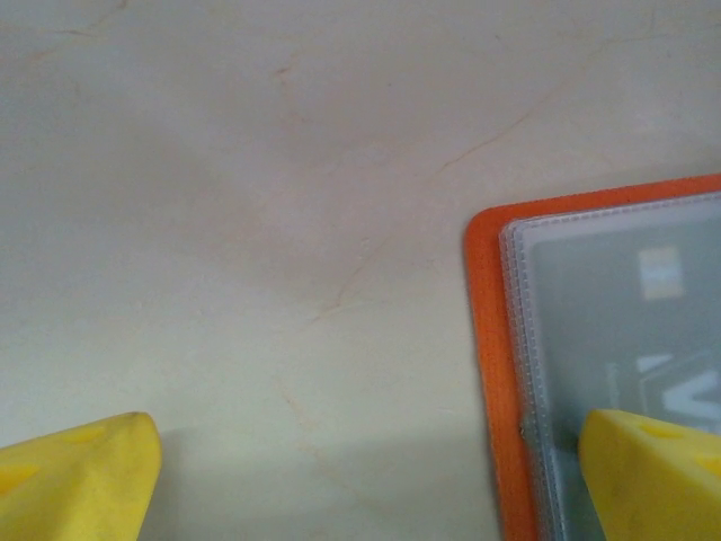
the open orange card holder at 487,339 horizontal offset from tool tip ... 2.7 centimetres right
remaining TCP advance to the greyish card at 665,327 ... 1.6 centimetres
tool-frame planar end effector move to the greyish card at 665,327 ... 6.8 centimetres right and 1.7 centimetres up
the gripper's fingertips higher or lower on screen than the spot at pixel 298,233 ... lower
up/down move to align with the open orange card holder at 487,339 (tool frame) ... 1.3 centimetres up
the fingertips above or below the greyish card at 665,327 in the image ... below
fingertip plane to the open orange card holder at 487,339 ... 1.6 centimetres
